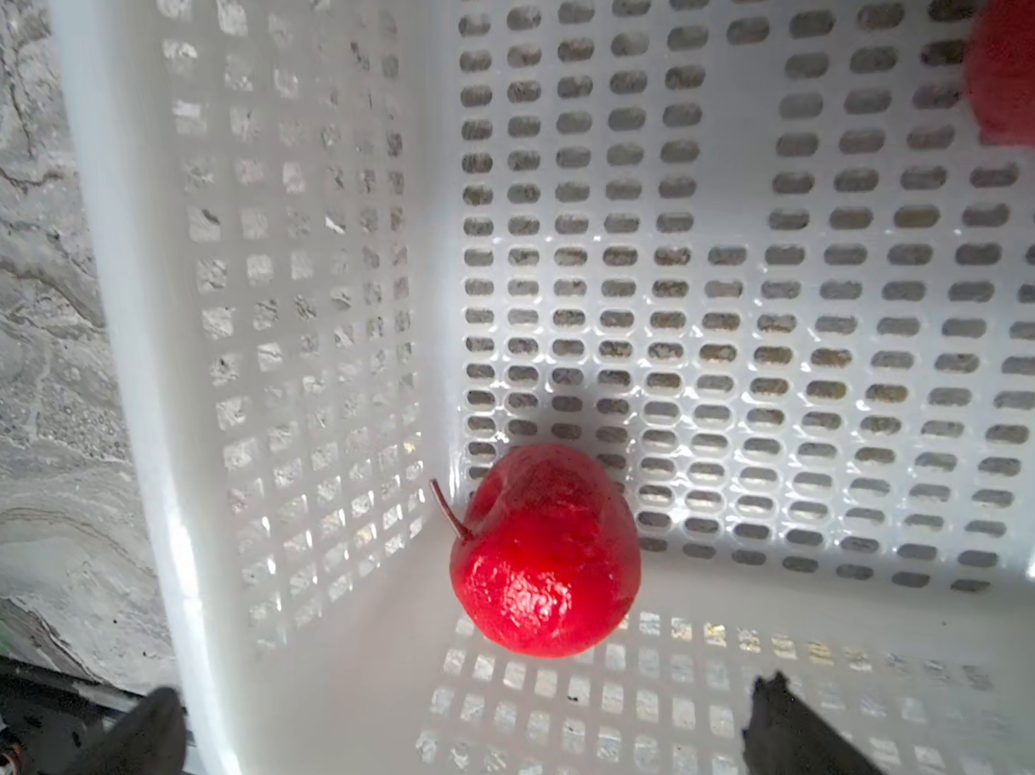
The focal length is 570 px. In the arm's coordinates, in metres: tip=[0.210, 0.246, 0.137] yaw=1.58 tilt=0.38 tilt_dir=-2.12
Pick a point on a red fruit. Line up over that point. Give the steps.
Red fruit: pixel (545, 555)
Spot straight below the gripper: (544, 518)
Offset right in the picture ≈ 0.002 m
Offset up in the picture ≈ -0.009 m
Picture right, in the arm's axes = (cos(yaw), sin(yaw)) = (cos(1.58), sin(1.58)) = (-0.009, 1.000)
Picture up, in the arm's axes = (-sin(yaw), cos(yaw)) = (-1.000, -0.009)
Move = offset right × picture right + offset up × picture up = 0.002 × (-0.009, 1.000) + (-0.009) × (-1.000, -0.009) = (0.009, 0.002) m
Goal = tip + move = (0.210, 0.246) + (0.009, 0.002) = (0.219, 0.248) m
Distance to move = √(0.009² + 0.002²) = 0.009 m
Already lined up (within 0.02 m)? 0.009 < 0.02, so yes
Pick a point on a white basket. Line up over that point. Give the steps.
White basket: pixel (523, 170)
Spot straight below the gripper: (544, 518)
Offset right in the picture ≈ -0.020 m
Offset up in the picture ≈ 0.090 m
Picture right, in the arm's axes = (cos(yaw), sin(yaw)) = (cos(1.58), sin(1.58)) = (-0.009, 1.000)
Picture up, in the arm's axes = (-sin(yaw), cos(yaw)) = (-1.000, -0.009)
Move = offset right × picture right + offset up × picture up = -0.020 × (-0.009, 1.000) + 0.090 × (-1.000, -0.009) = (-0.090, -0.021) m
Goal = tip + move = (0.210, 0.246) + (-0.090, -0.021) = (0.120, 0.225) m
Distance to move = √((-0.090)² + (-0.021)²) = 0.092 m
Already lined up (within 0.02 m)? 0.092 ≥ 0.02, so no
